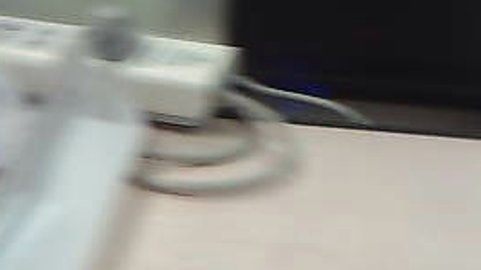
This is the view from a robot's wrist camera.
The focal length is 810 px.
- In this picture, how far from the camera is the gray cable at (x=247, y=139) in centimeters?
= 53.2
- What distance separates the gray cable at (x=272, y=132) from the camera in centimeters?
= 54.8
